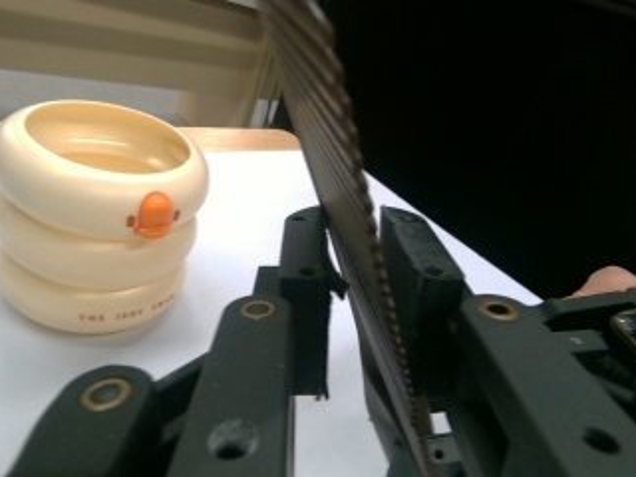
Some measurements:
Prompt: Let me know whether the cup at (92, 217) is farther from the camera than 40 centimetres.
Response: no

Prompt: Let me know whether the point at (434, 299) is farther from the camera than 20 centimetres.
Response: no

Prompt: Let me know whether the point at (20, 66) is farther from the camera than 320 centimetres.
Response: no

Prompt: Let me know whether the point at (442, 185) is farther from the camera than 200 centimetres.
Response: no

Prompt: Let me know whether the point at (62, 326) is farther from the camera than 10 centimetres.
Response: yes

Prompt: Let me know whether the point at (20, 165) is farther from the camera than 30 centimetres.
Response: no

